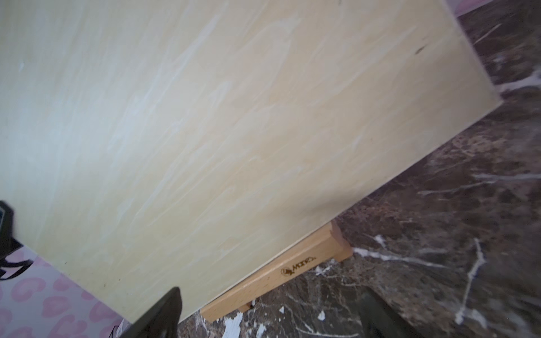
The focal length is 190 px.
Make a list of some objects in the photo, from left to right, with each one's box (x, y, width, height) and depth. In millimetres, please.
light wooden board: [0, 0, 500, 321]; 158 mm
wooden block with logo: [200, 221, 152, 100]; 157 mm

